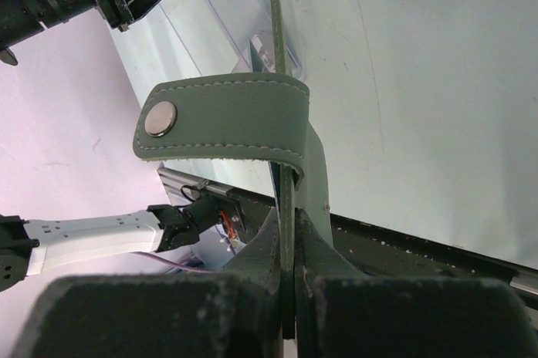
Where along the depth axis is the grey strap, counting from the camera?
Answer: 0.087 meters
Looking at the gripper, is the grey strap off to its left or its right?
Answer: Left
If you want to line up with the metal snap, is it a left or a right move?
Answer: Left
